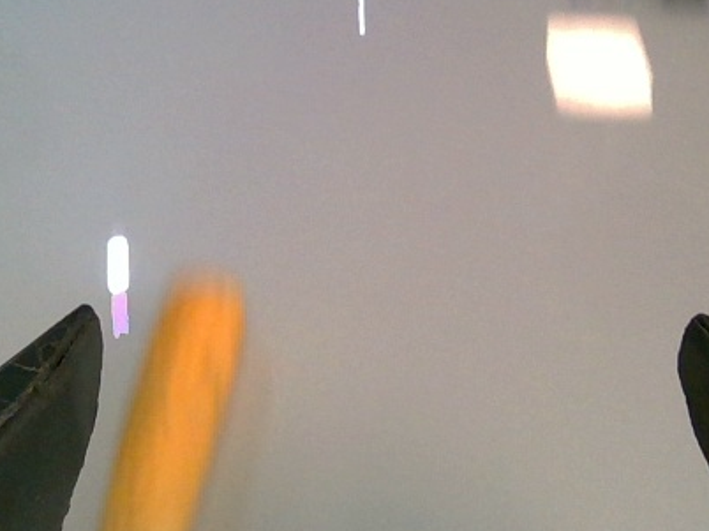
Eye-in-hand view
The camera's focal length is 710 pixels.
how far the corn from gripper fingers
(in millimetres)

274

